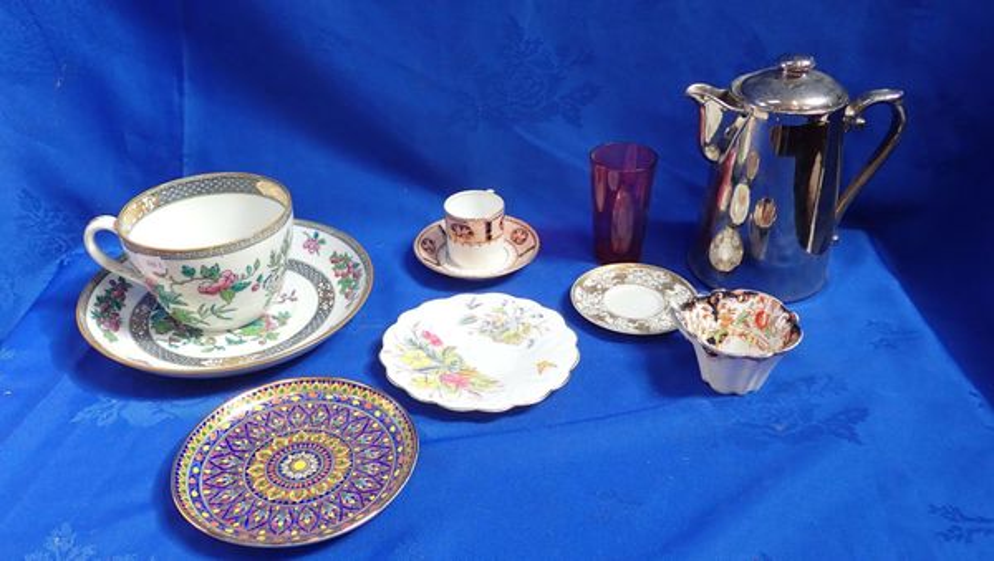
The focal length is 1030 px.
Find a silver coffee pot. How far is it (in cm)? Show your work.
Location: (779, 176)
Edge pixels: (744, 287), (814, 60)
Span in pixels = sqrt((814 - 744)**2 + (287 - 60)**2) = 238 px
Actual span ~ 18.1 cm
Depth = focal length * actual span / span in pixels = 1030 * 18.1 / 238 = 78.3 cm
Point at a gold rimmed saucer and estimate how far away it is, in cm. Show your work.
Location: (512, 247)
Edge pixels: (414, 254), (539, 245)
Span in pixels = sqrt((539 - 414)**2 + (254 - 245)**2) = 125 px
Actual span ~ 11.0 cm
Depth = focal length * actual span / span in pixels = 1030 * 11.0 / 125 = 90.6 cm
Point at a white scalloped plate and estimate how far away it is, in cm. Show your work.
Location: (479, 353)
Edge pixels: (380, 353), (579, 351)
Span in pixels = sqrt((579 - 380)**2 + (353 - 351)**2) = 199 px
Actual span ~ 15.0 cm
Depth = focal length * actual span / span in pixels = 1030 * 15.0 / 199 = 77.6 cm
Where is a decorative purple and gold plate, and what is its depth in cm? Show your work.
Location: (294, 462)
Edge pixels: (173, 492), (416, 434)
Span in pixels = sqrt((416 - 173)**2 + (492 - 434)**2) = 250 px
Actual span ~ 16.8 cm
Depth = focal length * actual span / span in pixels = 1030 * 16.8 / 250 = 69.2 cm
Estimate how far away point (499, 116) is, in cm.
92.8
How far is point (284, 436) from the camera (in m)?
0.715
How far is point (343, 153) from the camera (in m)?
0.943
